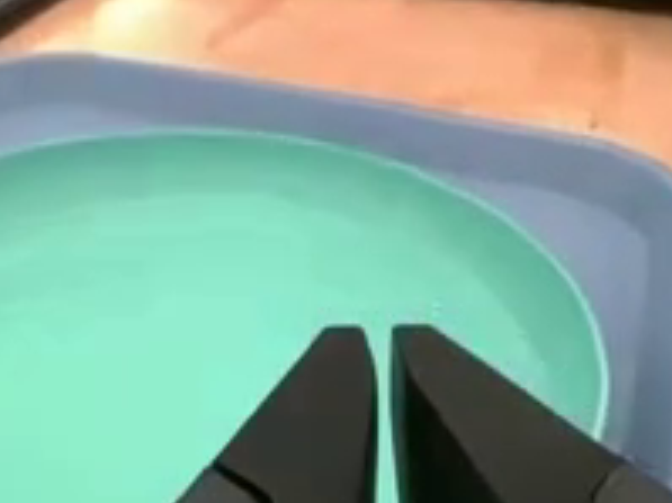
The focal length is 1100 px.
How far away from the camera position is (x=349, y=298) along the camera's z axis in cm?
40.2

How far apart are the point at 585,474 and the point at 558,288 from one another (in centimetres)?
30.5

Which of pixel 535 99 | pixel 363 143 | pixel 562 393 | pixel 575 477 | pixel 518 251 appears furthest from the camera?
pixel 535 99

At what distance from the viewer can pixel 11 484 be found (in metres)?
0.32

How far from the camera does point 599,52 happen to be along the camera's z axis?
2.269 ft

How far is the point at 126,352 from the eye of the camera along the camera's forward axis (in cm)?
37.6

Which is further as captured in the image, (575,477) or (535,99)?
(535,99)

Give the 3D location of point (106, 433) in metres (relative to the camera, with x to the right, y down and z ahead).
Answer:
(-0.072, 0.056, 0.340)

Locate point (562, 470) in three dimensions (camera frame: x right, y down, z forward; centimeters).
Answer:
(1.5, 1.5, 7.5)

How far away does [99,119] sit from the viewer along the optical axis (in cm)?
54.9

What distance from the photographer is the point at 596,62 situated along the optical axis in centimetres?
67.9

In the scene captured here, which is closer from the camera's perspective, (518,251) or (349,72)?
(518,251)

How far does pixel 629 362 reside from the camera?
1.317 feet

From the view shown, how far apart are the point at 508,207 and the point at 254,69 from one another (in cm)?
20.8

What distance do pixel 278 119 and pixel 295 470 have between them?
46.9 centimetres

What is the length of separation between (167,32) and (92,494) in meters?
0.42

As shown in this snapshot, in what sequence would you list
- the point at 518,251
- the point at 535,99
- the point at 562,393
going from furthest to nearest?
the point at 535,99 → the point at 518,251 → the point at 562,393

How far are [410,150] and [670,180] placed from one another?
0.392ft

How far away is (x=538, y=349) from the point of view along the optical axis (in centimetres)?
36.6

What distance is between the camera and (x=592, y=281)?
44.8 cm

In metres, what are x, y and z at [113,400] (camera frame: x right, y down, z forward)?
(-0.073, 0.048, 0.355)

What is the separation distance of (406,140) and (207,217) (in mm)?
129

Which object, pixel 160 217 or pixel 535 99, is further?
pixel 535 99
